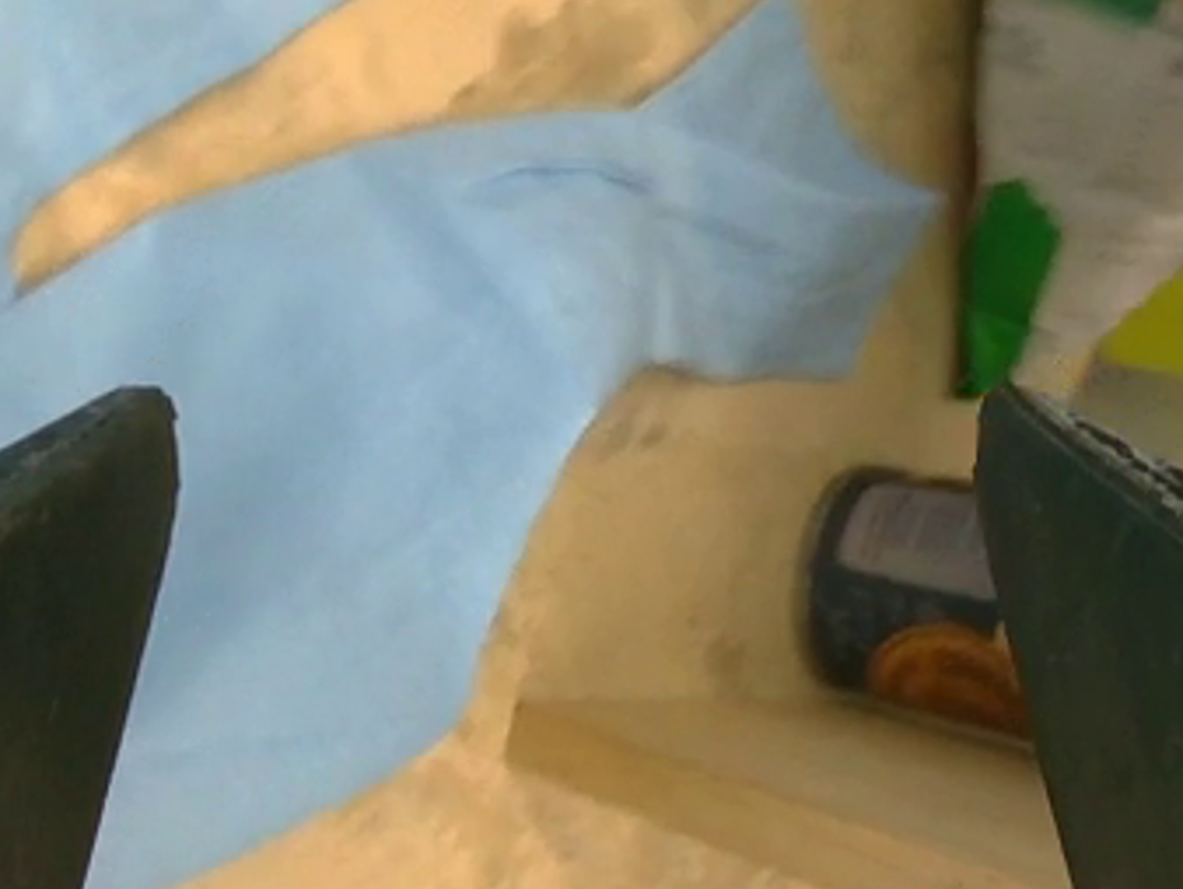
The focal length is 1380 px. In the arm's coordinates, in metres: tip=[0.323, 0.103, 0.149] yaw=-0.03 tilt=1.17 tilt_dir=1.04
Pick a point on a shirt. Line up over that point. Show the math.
Shirt: at (488, 295)
Where the gripper would land: (6, 378)
Error right in the picture: about 0.075 m
Error up in the picture: about 0.015 m
Picture right, in the arm's axes = (cos(yaw), sin(yaw)) = (cos(-0.03), sin(-0.03)) = (1.000, -0.030)
Picture up, in the arm's axes = (-sin(yaw), cos(yaw)) = (0.030, 1.000)
Move = error right * picture right + error up * picture up = 0.075 * (1.000, -0.030) + 0.015 * (0.030, 1.000) = (0.075, 0.013) m
New position = tip + move = (0.323, 0.103) + (0.075, 0.013) = (0.398, 0.116) m
Length of the move = sqrt(0.075^2 + 0.013^2) = 0.076 m
Lined up already (within 0.02 m)? 0.076 >= 0.02, so no
